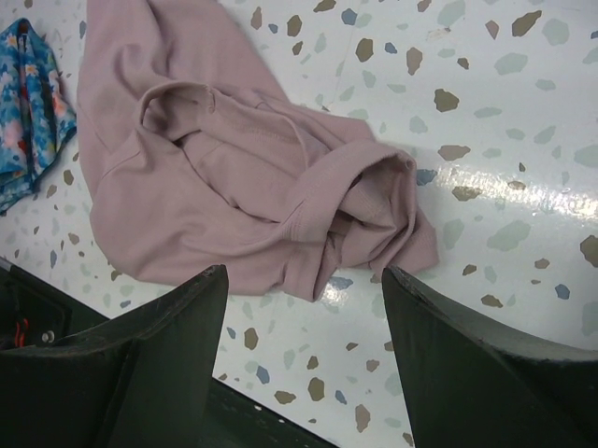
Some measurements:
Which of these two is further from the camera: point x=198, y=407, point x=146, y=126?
point x=146, y=126
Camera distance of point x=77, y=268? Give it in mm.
Maybe 416 millimetres.
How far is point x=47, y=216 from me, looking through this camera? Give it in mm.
Somewhere near 441 millimetres.
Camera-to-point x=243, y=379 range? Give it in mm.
It's about 323 millimetres away.
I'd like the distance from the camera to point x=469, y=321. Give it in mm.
Looks like 87 millimetres.
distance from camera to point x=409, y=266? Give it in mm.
The camera is 250 millimetres from point x=409, y=266.
